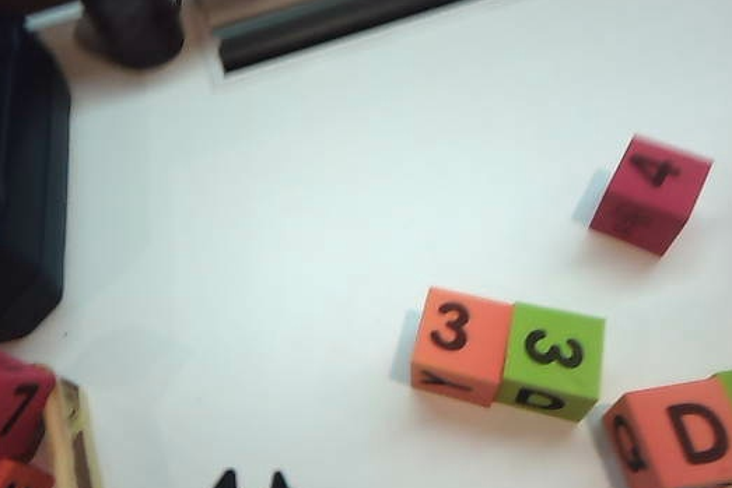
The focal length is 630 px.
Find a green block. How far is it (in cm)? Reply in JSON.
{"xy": [556, 346], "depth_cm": 35.9}
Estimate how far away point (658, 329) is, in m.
0.407
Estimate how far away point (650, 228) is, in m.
0.413
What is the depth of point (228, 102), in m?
0.560
